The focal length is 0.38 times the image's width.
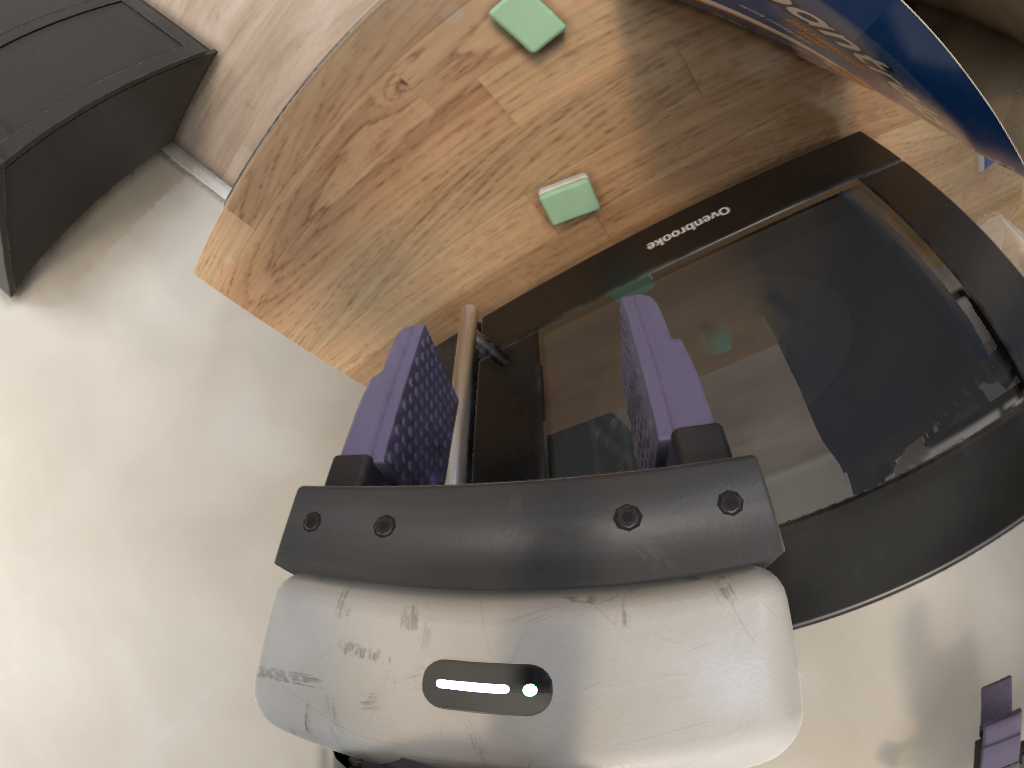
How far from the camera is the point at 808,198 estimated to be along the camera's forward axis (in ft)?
0.566

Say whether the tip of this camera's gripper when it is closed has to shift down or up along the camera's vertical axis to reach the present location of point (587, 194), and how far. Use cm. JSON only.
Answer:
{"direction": "up", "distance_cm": 11.4}

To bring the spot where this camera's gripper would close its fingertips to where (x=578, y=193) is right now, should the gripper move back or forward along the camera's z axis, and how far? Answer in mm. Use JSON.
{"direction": "forward", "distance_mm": 103}

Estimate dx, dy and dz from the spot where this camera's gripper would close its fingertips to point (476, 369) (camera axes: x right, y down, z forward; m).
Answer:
(-0.033, -0.001, 0.167)

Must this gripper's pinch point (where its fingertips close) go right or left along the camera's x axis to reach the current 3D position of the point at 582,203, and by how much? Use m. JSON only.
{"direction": "right", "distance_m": 0.041}

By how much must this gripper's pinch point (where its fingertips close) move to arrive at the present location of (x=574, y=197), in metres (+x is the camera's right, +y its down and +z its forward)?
(0.035, -0.112, 0.106)

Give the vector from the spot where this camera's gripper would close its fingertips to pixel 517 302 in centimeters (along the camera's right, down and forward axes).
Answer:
(-0.2, -5.3, 17.1)

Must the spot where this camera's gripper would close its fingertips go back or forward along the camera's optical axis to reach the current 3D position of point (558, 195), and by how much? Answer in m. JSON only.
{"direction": "forward", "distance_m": 0.105}

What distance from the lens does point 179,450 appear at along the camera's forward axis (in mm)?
707

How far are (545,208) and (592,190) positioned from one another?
34mm

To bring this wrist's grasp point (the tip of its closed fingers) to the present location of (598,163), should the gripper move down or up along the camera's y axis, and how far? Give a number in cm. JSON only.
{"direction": "up", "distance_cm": 13.6}

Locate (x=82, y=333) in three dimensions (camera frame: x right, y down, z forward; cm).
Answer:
(-104.1, -12.2, 53.6)

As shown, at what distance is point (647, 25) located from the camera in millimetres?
150

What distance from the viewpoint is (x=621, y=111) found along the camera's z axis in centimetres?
19.8

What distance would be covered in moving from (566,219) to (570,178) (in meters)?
0.029

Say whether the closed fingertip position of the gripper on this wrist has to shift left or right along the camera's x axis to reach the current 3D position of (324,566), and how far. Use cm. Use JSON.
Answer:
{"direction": "left", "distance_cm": 4.1}

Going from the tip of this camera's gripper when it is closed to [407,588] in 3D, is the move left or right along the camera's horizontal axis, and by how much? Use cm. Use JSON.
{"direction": "left", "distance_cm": 2.4}

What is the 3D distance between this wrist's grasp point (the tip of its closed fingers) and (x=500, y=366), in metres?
0.144

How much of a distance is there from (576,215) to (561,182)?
0.082 ft

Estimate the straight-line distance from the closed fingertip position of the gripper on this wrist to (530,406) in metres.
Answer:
0.110
